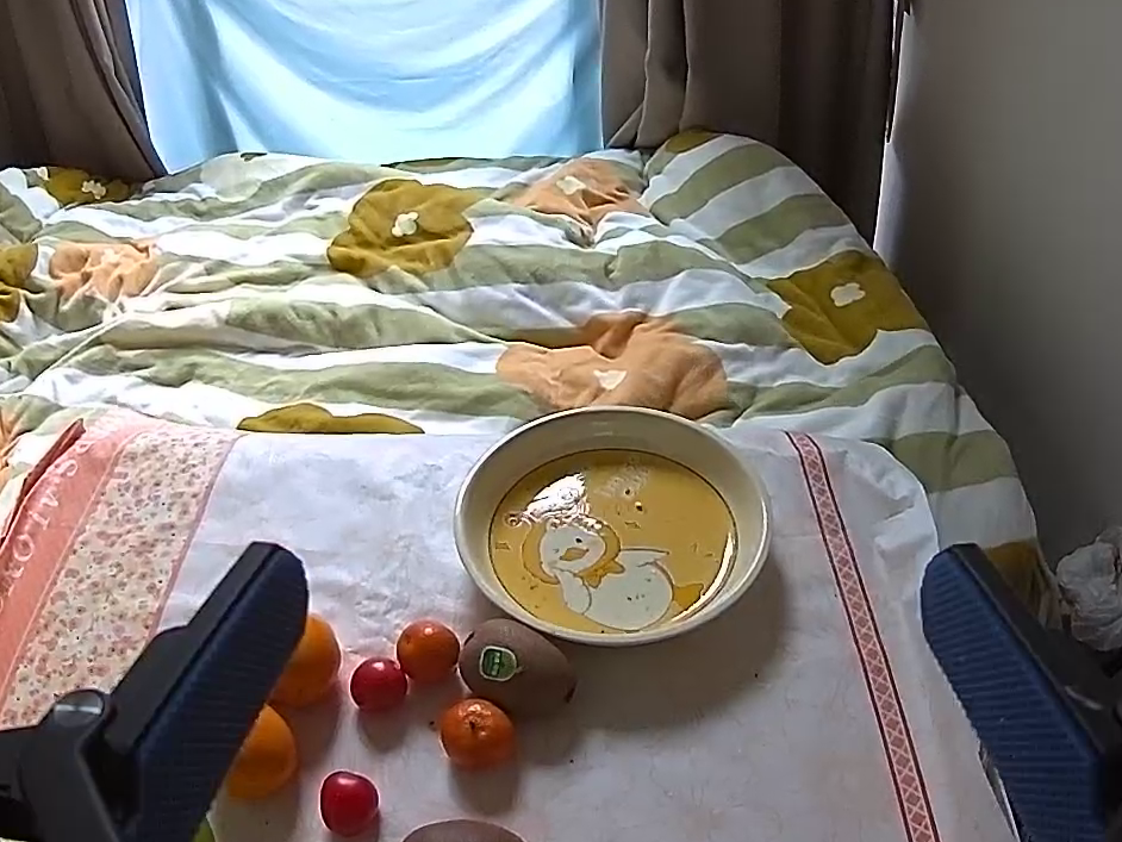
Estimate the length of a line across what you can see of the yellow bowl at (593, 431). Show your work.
Real size ≈ 19.9 cm
Edges: (455, 526), (767, 526)
Size in the image = 767 - 455 = 312 px
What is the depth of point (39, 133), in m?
1.329
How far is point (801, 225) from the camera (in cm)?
115.4
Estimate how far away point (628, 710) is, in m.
0.370
